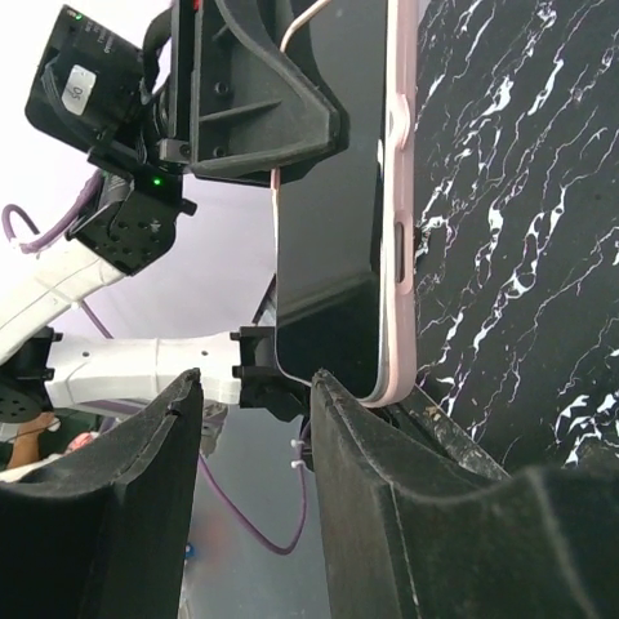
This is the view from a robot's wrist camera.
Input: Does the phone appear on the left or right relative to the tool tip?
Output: Right.
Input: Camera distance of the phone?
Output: Approx. 7.2 inches.
